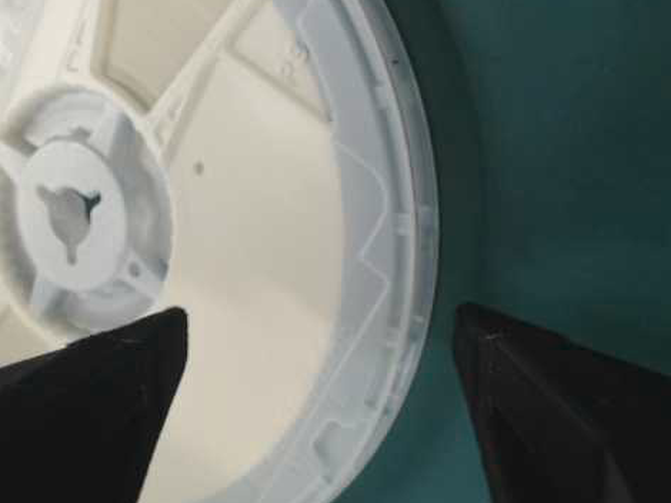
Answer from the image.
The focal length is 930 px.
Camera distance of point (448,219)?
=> around 6.9 in
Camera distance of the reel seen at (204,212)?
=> around 7.8 in
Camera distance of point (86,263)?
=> around 8.6 in
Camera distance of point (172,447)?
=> around 8.4 in
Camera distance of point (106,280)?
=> around 8.5 in
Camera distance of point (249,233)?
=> around 7.6 in
